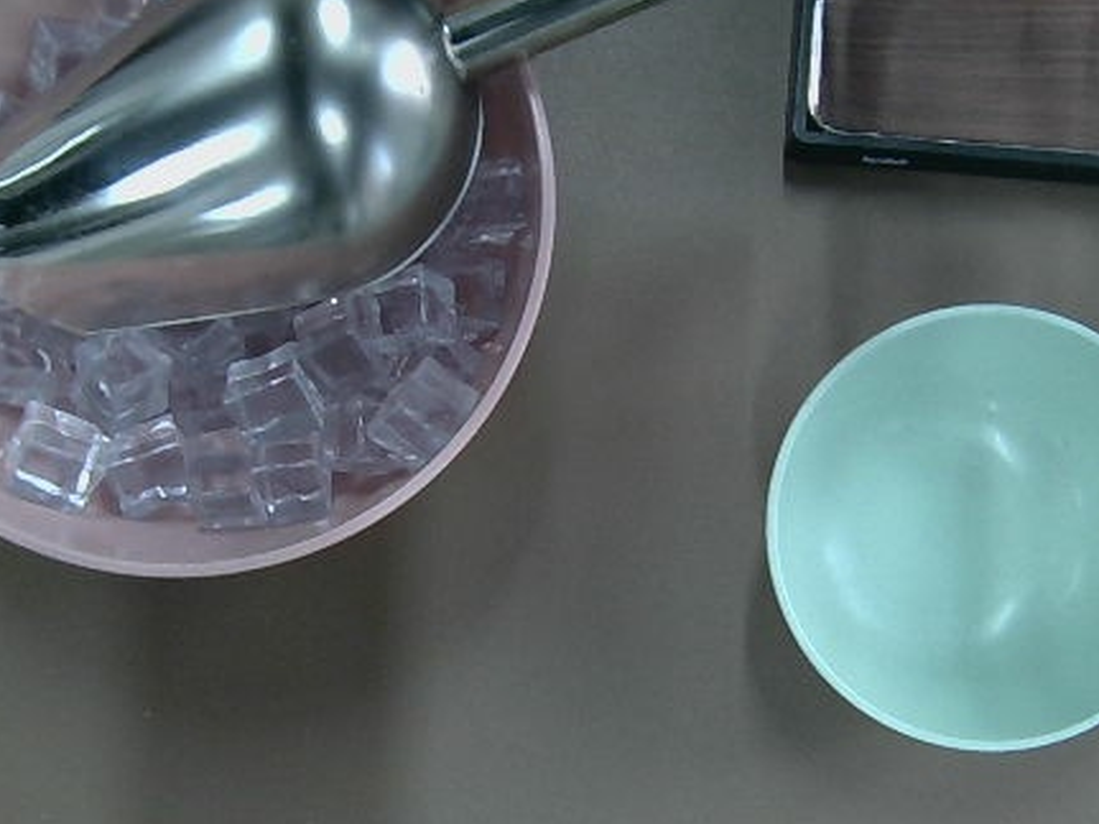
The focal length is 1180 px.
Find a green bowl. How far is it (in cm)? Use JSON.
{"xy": [990, 493], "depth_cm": 40.5}
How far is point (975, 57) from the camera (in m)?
0.413
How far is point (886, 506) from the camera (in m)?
0.405
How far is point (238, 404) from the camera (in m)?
0.351
